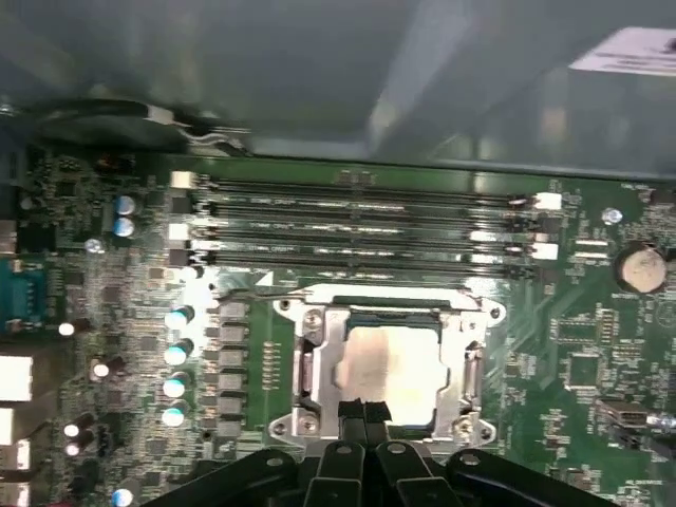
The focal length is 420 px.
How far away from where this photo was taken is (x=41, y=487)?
175mm

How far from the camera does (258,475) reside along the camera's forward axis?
0.10 m

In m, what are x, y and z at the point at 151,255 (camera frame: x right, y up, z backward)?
(-0.081, 0.002, -0.181)

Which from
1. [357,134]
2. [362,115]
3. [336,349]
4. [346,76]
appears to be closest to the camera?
[346,76]

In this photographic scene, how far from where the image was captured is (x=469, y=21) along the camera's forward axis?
70 millimetres

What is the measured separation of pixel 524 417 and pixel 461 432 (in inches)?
1.30

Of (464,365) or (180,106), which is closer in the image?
(180,106)

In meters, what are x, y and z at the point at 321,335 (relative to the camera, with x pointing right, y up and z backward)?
(-0.007, -0.033, -0.181)

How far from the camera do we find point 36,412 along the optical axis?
167mm

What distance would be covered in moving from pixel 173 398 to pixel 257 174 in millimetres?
105

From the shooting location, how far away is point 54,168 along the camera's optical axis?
177 mm

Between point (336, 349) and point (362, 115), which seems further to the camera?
point (336, 349)

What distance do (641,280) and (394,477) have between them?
159 millimetres

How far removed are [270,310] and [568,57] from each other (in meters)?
0.14

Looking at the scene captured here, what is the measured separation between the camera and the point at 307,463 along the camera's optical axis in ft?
0.36

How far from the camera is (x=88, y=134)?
0.513 ft

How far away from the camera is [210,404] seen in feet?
0.61

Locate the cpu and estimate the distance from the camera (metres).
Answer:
[394, 361], 0.181 metres
